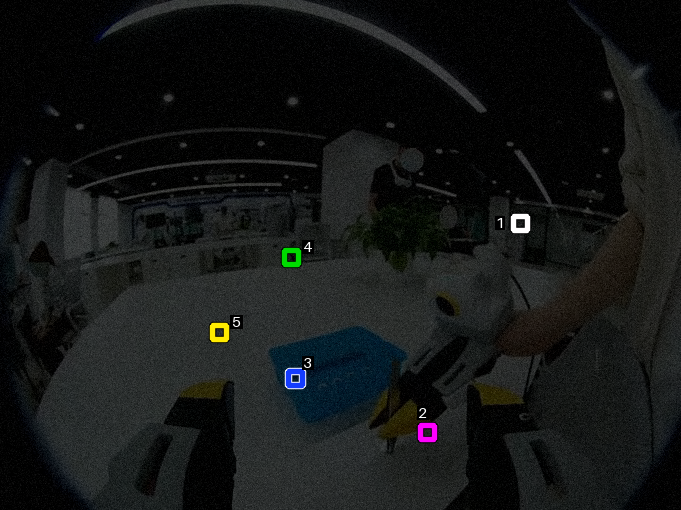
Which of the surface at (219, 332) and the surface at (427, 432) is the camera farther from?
the surface at (219, 332)
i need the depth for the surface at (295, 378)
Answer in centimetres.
30.9 cm
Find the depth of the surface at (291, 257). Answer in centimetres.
291.1 cm
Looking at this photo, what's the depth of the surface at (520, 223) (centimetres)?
440.2 cm
